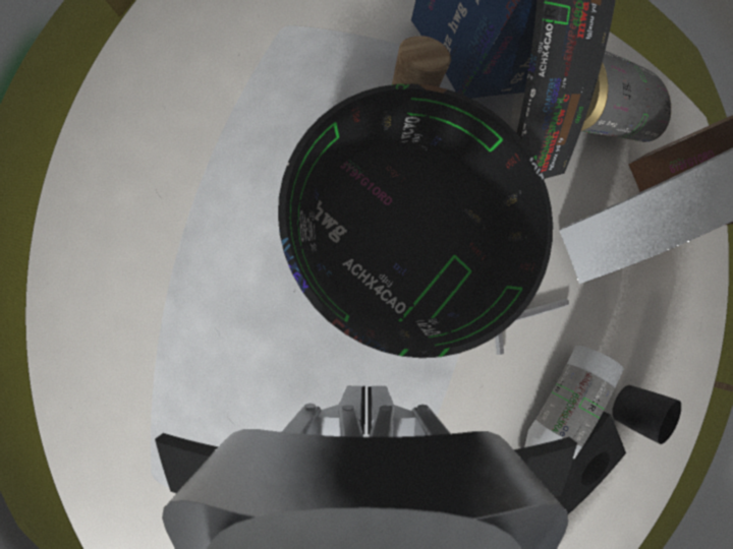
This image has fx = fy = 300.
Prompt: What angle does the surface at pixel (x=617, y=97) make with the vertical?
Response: approximately 50 deg

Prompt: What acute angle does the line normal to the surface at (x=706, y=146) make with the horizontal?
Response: approximately 0 deg

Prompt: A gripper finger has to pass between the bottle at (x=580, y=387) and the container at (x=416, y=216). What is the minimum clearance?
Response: approximately 8.2 cm

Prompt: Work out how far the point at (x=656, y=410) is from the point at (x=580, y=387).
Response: approximately 9.6 cm

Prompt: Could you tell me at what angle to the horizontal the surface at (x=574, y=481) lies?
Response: approximately 0 deg

